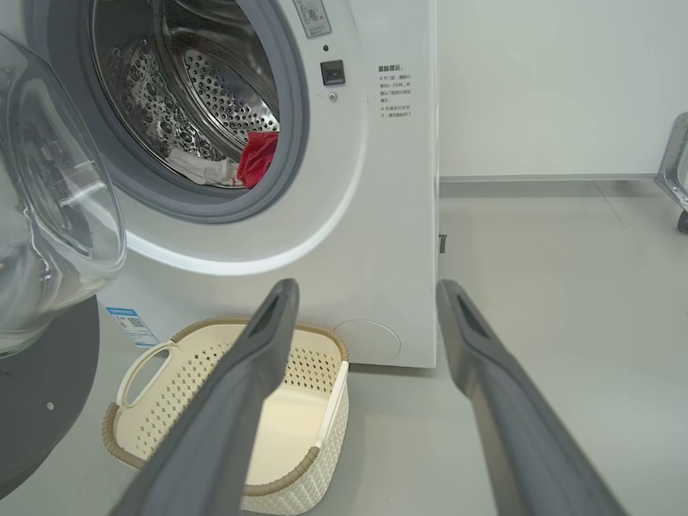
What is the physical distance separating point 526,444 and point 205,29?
0.722m

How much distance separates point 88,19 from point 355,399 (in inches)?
23.35

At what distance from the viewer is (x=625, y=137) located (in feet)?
2.633

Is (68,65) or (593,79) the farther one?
(593,79)

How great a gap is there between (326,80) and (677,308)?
692 millimetres

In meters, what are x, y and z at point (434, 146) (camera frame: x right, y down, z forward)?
(0.087, -0.106, 0.334)

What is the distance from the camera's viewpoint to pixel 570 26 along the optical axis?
2.298 feet

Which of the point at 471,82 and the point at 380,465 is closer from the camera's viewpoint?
the point at 380,465

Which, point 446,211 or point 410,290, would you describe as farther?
point 446,211

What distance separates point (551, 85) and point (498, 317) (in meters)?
0.555

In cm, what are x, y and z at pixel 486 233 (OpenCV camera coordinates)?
(34.3, -5.7, 83.8)

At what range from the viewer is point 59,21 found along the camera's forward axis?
0.357 meters

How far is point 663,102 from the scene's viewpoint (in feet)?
2.428

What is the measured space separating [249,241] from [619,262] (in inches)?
28.35

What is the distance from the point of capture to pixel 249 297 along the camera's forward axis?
20.00 inches

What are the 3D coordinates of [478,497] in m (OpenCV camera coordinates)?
(0.158, 0.281, 0.405)

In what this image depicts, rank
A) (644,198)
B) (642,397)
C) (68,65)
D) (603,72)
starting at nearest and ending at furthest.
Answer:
(68,65)
(642,397)
(603,72)
(644,198)

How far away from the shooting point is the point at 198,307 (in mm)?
547

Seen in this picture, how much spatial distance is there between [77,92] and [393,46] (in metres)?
0.374

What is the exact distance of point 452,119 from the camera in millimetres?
868

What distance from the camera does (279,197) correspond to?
16.49 inches

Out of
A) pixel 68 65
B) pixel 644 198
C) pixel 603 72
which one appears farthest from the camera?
pixel 644 198

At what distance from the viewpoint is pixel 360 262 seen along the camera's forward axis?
0.430 m
